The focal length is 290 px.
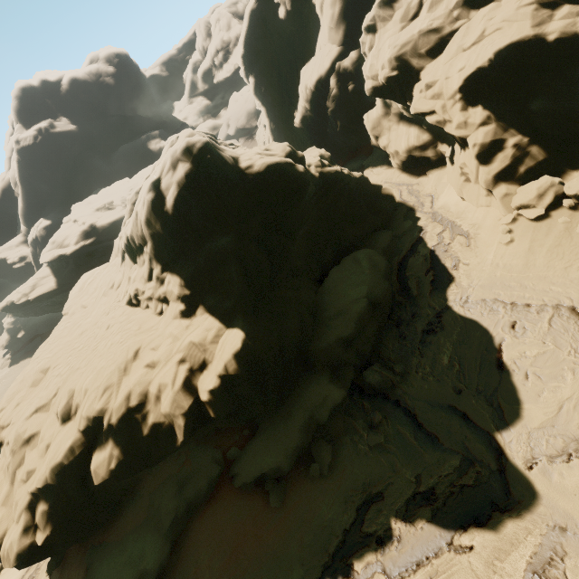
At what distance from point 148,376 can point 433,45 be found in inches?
848

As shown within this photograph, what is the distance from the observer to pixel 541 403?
861 centimetres

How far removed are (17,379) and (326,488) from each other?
18.5 metres

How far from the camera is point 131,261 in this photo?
1689 cm

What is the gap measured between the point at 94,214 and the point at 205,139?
45128mm

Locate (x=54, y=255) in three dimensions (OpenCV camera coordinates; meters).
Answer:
(-33.91, -4.90, 41.81)

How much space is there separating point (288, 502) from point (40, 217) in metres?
82.6

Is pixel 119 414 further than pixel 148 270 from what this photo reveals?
No

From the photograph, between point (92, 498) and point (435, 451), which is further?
point (92, 498)

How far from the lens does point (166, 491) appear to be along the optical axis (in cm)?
1179

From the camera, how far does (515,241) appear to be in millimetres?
12711

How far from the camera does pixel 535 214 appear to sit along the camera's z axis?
40.6 ft

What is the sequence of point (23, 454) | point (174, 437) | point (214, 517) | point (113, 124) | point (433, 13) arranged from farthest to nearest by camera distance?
point (113, 124), point (433, 13), point (23, 454), point (214, 517), point (174, 437)

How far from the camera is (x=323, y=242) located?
18094 mm

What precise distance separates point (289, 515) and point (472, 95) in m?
19.7

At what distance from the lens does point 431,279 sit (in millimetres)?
14555

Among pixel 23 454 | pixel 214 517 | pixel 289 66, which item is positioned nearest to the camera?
pixel 214 517

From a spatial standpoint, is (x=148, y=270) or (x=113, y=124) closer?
(x=148, y=270)

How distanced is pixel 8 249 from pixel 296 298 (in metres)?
85.3

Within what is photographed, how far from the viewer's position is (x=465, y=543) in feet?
24.4

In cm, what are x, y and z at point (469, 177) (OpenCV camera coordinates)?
(967, -599, 1552)

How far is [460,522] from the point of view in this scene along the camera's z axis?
776 centimetres

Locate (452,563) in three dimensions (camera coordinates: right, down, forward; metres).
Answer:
(4.14, 6.95, 7.35)
